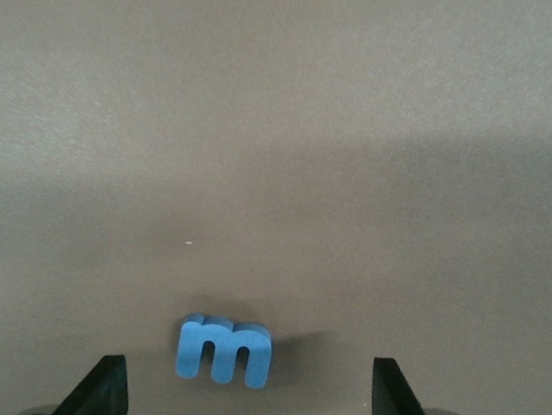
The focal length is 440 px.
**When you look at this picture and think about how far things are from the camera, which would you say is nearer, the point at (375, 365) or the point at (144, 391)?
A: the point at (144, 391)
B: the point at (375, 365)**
B

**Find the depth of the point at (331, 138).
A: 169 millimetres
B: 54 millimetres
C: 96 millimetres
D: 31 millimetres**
A

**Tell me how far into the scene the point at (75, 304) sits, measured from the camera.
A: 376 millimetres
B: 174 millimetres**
B

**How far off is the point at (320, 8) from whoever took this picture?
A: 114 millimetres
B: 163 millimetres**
B

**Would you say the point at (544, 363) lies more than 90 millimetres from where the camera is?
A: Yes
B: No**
A

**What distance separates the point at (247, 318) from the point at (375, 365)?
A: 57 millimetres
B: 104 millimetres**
A

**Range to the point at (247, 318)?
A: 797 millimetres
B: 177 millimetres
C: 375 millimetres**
B

